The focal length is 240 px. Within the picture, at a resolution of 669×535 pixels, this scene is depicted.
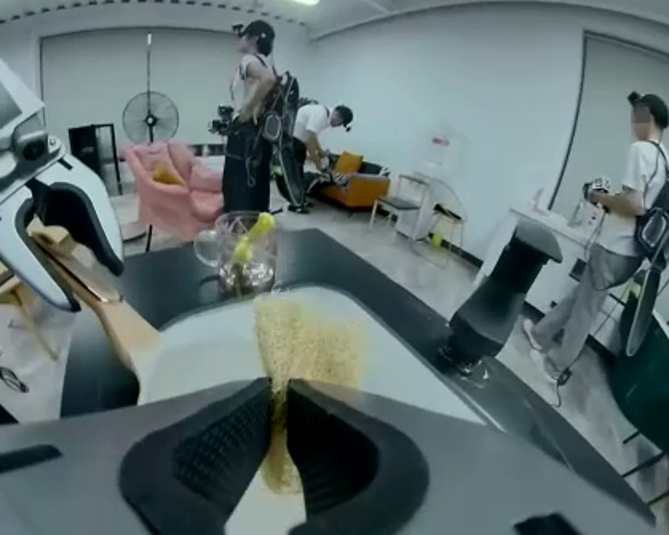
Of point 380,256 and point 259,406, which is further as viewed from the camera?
point 380,256

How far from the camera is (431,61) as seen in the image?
90.11 inches

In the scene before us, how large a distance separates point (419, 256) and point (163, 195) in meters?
2.383

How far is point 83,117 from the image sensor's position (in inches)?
80.28

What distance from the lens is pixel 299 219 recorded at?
278.8cm

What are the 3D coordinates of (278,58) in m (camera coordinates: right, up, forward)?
(-0.805, 3.643, 3.301)

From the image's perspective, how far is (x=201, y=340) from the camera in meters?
0.261

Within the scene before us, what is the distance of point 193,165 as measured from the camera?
5.706ft

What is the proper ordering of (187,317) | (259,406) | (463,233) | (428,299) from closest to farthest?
1. (259,406)
2. (187,317)
3. (428,299)
4. (463,233)

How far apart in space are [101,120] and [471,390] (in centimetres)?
478.4

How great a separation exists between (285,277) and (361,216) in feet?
9.889

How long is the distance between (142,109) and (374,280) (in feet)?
13.476

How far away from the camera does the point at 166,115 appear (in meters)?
2.644

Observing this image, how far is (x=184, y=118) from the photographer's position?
3004mm

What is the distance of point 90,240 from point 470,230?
3.003 meters

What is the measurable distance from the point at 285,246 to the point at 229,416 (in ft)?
1.403

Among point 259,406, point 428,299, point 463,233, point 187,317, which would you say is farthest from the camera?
point 463,233

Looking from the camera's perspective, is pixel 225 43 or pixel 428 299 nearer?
pixel 428 299

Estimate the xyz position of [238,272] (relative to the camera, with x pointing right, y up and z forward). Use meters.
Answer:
(-0.134, -0.007, 0.320)

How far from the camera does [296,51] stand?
11.070ft

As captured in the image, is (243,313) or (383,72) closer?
(243,313)

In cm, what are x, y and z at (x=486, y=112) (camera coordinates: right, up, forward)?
(162.6, 155.5, 210.9)

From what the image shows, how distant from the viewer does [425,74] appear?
2.404 metres
